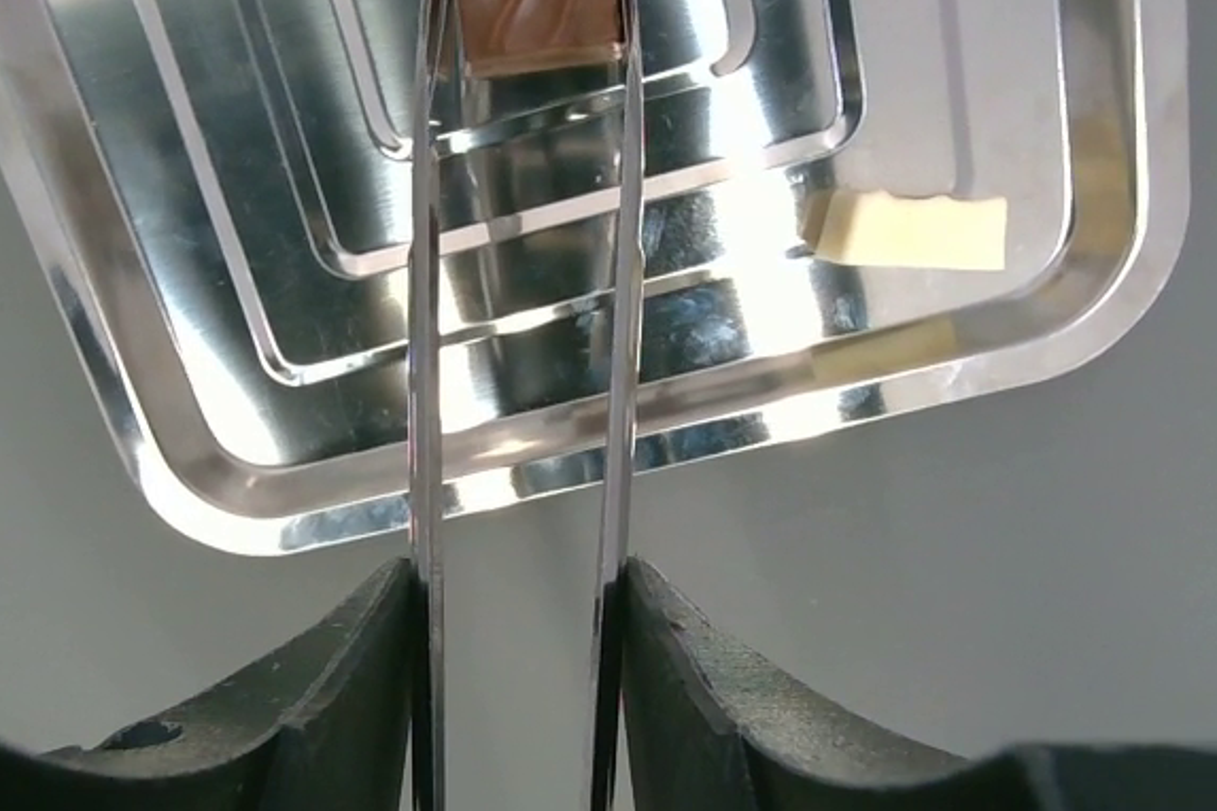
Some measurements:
the cream chocolate at 905,226 - width	15 millimetres
3D distance between the steel tray at 177,391 and the brown chocolate at 536,9	126 millimetres
deeper object, the cream chocolate at 905,226 vs the steel tray	the steel tray
the cream chocolate at 905,226 tip-to-tip length	39 millimetres
